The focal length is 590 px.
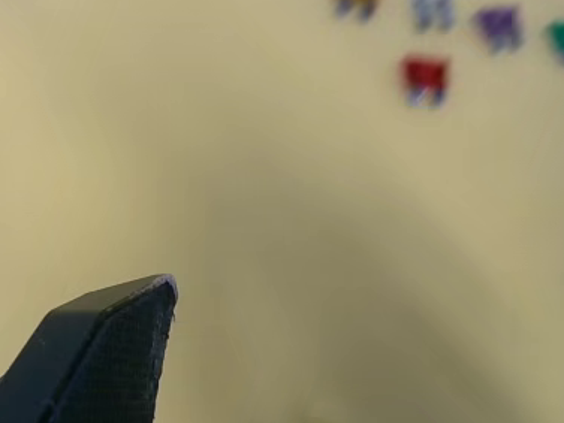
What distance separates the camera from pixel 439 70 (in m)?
0.247

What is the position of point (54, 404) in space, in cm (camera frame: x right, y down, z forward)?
(-2.4, 2.0, 6.2)

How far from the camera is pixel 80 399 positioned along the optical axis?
0.217ft

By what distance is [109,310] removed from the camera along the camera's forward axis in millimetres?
77

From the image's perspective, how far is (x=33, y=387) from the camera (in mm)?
64

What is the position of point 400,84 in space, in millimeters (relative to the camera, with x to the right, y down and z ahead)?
(48, -52, 242)

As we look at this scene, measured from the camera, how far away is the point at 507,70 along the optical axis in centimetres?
25.0

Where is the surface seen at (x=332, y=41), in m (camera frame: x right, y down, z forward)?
(0.021, -0.071, 0.248)

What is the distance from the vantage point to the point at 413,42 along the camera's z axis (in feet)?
0.825

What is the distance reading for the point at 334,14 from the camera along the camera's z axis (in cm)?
25.3

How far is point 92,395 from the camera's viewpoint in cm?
6.9

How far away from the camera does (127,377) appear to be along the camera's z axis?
0.080 metres
